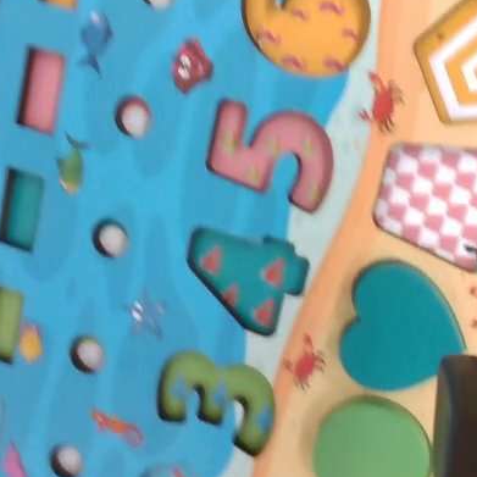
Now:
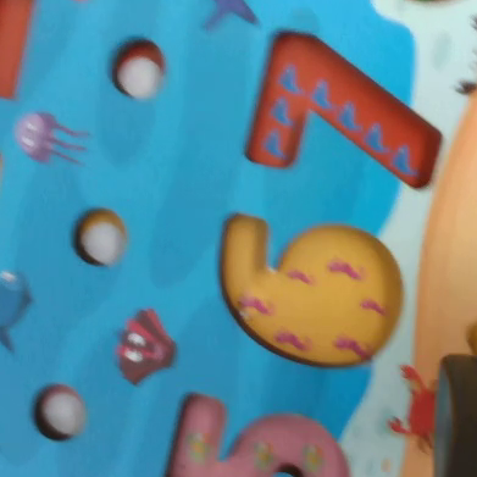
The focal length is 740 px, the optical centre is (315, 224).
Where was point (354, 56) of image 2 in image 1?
out of view
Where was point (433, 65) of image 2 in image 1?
out of view
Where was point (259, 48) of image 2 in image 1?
out of view
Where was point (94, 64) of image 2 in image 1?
out of view
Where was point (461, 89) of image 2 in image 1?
out of view
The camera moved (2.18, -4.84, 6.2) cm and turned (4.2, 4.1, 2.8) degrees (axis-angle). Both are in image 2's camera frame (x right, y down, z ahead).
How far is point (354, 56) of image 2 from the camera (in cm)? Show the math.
Match in image 1: out of view, so can't triangulate
Estimated depth ≈ 14.0 cm
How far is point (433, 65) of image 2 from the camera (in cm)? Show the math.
Match in image 1: out of view, so can't triangulate
Estimated depth ≈ 13.8 cm
